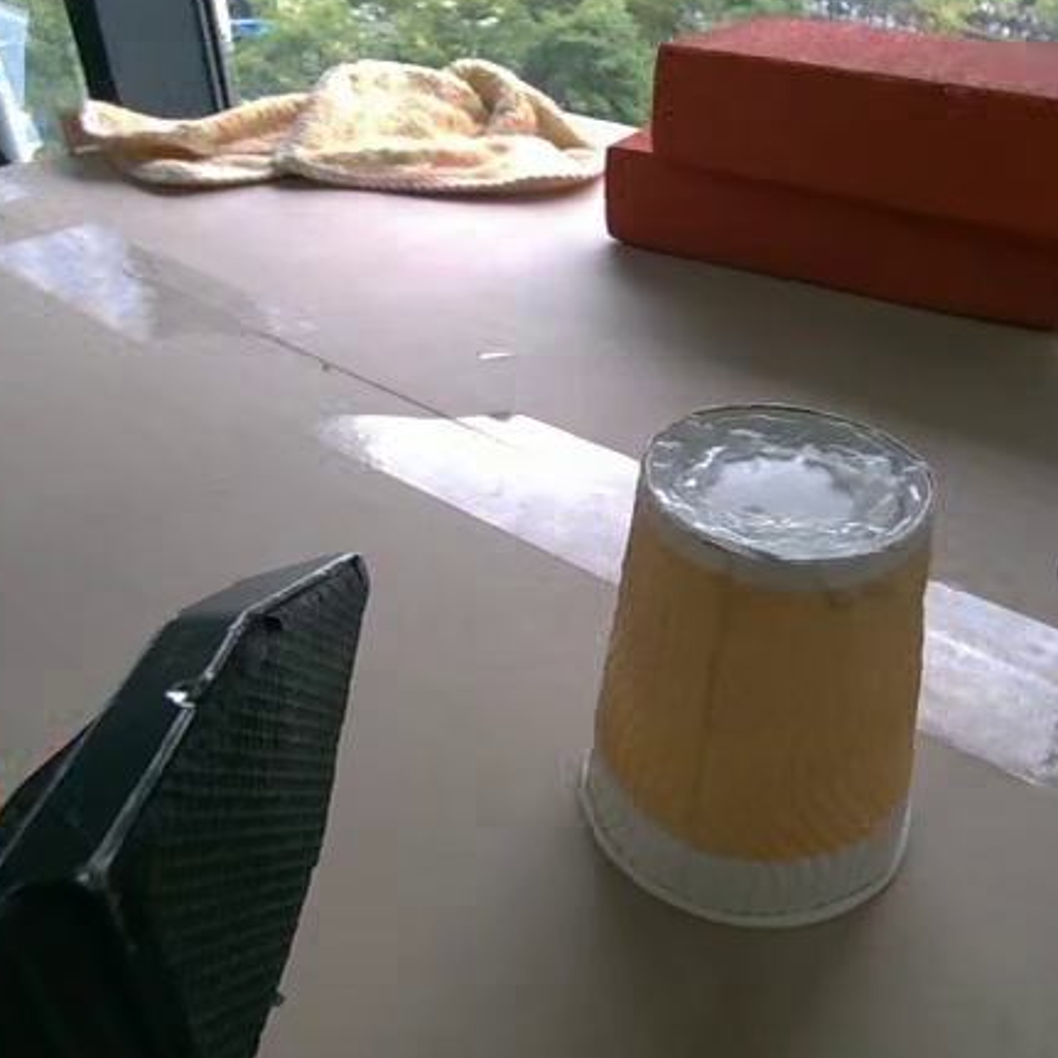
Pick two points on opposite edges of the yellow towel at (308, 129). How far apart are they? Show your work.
True size ≈ 31.4 cm
Opposite edges: (69, 135), (570, 123)
Size in the image = sqrt((570 - 69)^2 + (135 - 123)^2) = 501 px
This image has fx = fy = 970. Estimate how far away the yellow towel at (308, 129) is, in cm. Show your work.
Depth = focal length * true size / size in the image = 970 * 31.4 / 501 = 60.8 cm
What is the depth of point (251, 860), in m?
0.072
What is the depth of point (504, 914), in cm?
17.8
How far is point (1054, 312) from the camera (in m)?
0.400
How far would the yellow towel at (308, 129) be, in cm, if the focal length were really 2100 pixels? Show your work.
Depth = focal length * true size / size in the image = 2100 * 31.4 / 501 = 131.6 cm
